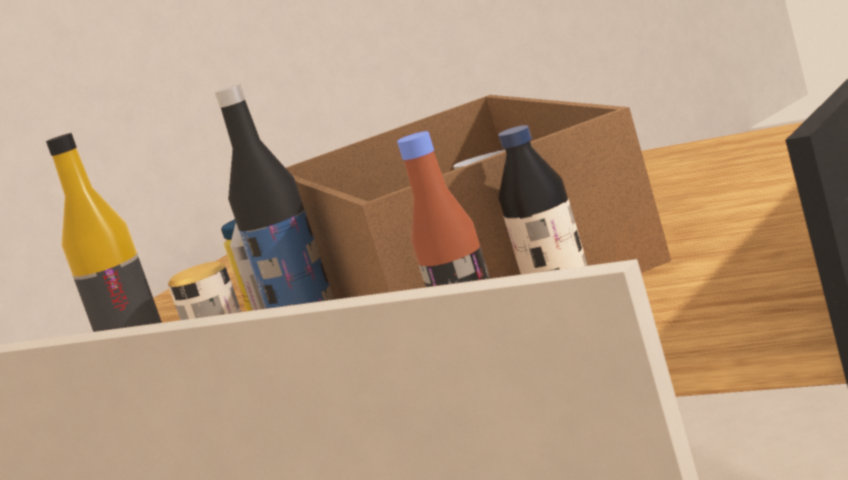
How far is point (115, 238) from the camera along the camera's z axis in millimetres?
1673

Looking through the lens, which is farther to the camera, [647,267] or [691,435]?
[691,435]

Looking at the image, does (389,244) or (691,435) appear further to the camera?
(691,435)

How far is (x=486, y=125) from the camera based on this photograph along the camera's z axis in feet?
6.30

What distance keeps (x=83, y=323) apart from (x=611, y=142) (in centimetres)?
277.9

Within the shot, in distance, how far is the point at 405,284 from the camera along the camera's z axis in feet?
4.91

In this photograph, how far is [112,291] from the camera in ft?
5.49

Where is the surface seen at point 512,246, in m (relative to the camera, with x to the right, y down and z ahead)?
(0.089, 0.007, 1.529)

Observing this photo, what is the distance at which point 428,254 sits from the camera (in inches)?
54.67

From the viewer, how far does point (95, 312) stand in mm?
1685

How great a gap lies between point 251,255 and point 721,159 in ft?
2.18

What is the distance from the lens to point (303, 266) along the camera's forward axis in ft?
5.39

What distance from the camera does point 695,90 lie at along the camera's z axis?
19.482 ft

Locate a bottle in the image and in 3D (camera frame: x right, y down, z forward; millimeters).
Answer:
[99,249], at (-357, 10, 1664)

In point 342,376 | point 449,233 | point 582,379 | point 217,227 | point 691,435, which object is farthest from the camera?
point 217,227

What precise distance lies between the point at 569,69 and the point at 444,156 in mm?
3604

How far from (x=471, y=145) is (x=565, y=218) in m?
0.47

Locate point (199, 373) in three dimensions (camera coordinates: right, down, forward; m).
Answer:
(-0.156, 0.093, 1.051)
